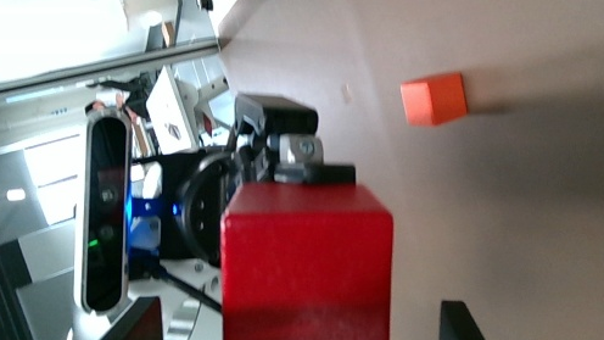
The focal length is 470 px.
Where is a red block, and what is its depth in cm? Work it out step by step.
Pixel: (307, 249)
Opposite edges: (223, 279), (390, 279)
Span in pixels = 390 − 223 = 167 px
Actual span ≈ 5.5 cm
Distance from the camera = focal length × actual span / span in pixels = 470 × 5.5 / 167 = 15.5 cm
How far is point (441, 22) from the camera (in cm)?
53.0
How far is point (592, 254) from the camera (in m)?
0.439
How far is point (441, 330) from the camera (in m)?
0.143
